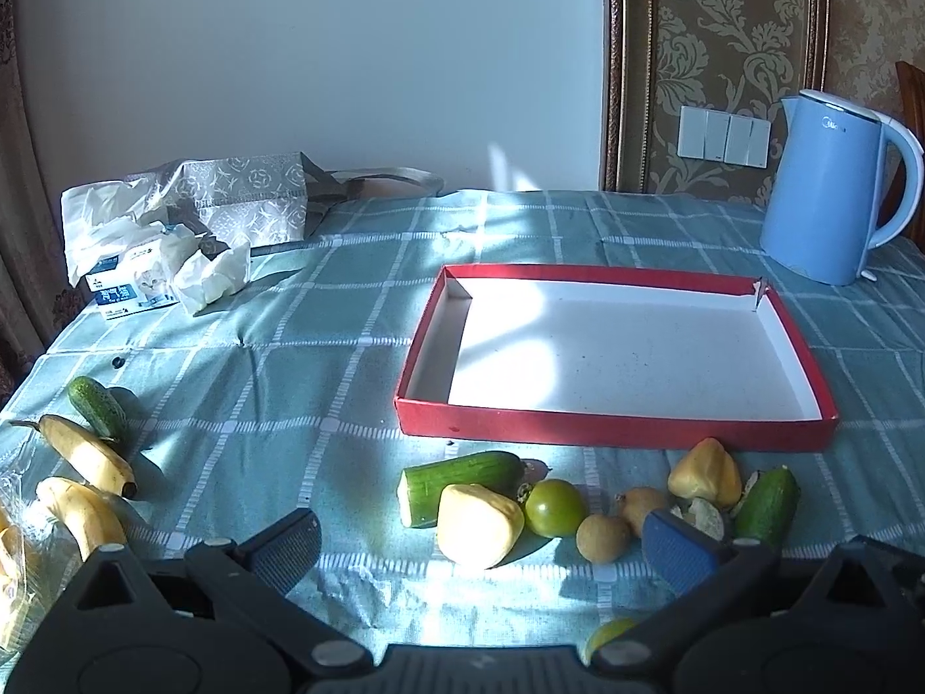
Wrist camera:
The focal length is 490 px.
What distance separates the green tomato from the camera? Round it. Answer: 26 cm from the camera.
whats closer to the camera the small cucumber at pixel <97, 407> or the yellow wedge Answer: It looks like the yellow wedge is nearer.
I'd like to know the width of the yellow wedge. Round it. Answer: Best guess: 4 cm.
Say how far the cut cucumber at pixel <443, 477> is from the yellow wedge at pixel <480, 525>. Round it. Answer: My estimate is 4 cm.
